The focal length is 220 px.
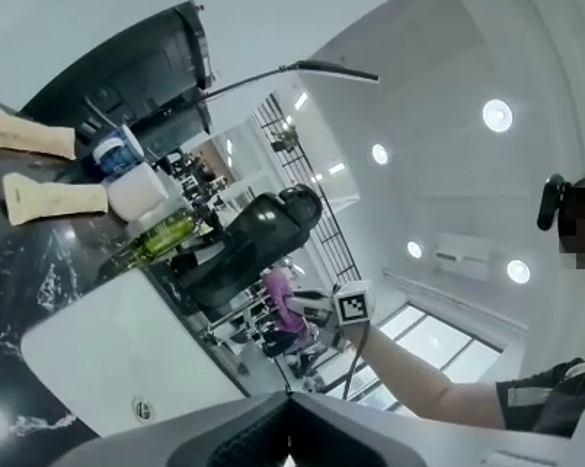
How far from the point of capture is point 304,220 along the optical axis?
3.381 ft

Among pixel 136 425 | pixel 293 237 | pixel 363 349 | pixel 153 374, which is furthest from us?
pixel 293 237

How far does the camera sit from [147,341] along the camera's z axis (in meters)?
0.340

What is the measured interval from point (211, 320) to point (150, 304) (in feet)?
2.159

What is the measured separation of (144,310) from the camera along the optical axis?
1.129 feet

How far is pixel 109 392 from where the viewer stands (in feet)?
0.762

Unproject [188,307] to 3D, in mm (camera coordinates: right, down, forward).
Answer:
(-230, 156, 435)

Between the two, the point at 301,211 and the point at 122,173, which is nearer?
the point at 122,173

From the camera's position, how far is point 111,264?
262 millimetres

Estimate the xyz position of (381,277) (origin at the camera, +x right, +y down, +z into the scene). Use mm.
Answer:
(2954, 1354, 6873)

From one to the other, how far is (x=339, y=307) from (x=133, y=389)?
1.433 feet

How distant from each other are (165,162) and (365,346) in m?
3.319

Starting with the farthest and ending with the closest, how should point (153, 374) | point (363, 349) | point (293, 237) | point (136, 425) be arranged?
point (293, 237) > point (363, 349) > point (153, 374) > point (136, 425)

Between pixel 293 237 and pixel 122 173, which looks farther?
pixel 293 237

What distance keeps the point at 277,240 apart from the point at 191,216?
589 mm

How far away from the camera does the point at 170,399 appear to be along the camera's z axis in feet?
1.112

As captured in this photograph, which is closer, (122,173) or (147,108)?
(122,173)

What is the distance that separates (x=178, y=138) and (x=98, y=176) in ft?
5.561

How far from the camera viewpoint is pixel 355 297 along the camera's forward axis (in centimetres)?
40.4

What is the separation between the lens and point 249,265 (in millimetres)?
985

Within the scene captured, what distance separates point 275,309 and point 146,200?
13.87 inches

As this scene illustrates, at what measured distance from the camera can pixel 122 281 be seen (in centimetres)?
31.4

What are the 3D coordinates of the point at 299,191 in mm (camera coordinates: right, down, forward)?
(33, -214, 1131)
